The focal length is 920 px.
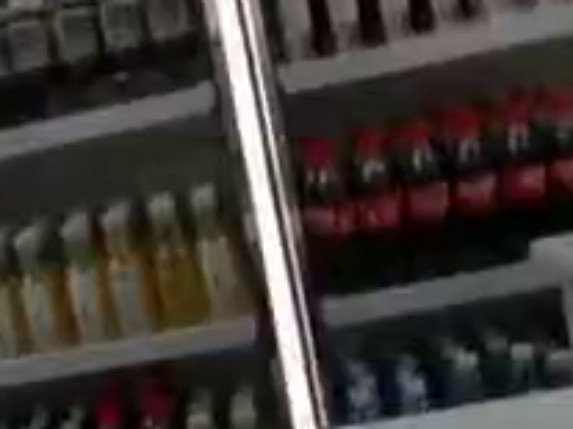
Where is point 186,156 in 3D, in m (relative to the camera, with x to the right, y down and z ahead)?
(-0.193, -0.108, 1.734)

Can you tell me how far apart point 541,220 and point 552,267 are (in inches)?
11.19

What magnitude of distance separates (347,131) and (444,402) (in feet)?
1.435

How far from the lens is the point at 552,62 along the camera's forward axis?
67.54 inches

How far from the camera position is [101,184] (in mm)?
1715

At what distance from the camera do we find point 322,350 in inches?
52.36

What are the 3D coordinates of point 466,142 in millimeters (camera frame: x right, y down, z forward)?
(256, -103, 1434)

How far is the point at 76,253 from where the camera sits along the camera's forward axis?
1.417 meters

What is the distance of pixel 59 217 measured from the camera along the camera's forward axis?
1544 mm

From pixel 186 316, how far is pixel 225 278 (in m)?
0.086

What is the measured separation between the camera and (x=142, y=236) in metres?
1.436

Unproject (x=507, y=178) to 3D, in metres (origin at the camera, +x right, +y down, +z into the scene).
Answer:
(0.314, -0.050, 1.428)

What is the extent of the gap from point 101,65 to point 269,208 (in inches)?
15.41

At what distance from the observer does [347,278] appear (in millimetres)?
1428

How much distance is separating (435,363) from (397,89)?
1.587 feet

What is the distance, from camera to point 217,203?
1420 mm

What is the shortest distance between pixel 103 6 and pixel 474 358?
781mm

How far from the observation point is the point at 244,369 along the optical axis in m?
1.569
